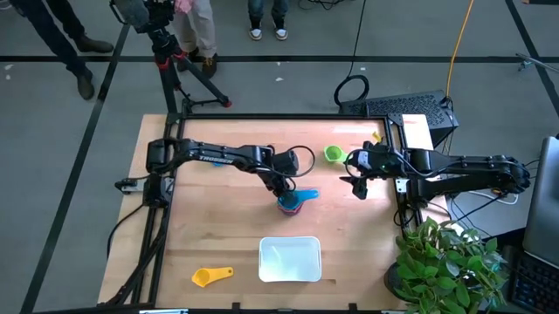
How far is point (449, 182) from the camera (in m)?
0.849
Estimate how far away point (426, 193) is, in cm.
88.5
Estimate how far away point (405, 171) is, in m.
0.721
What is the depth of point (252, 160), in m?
0.762
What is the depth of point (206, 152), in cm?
71.1
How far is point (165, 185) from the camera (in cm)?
91.7
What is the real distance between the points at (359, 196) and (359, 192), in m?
0.023
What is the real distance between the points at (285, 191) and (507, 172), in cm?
58.4
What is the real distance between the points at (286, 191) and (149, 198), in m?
0.444
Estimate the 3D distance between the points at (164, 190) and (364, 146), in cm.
65.8
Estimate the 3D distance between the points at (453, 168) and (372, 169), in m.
0.200
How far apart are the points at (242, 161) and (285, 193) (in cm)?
20.0
